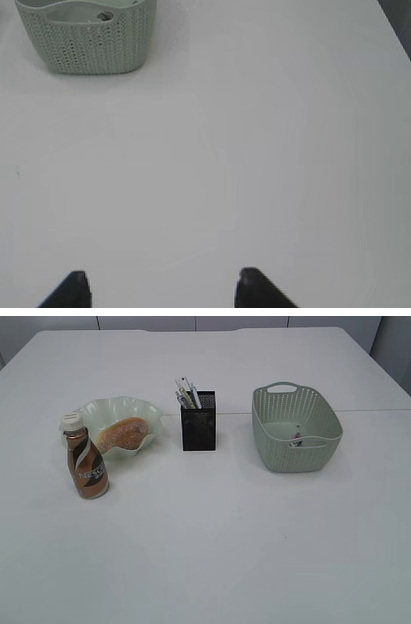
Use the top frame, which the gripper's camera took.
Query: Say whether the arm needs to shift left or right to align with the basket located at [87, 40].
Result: left
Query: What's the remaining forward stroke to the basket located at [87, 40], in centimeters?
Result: 40.1 cm
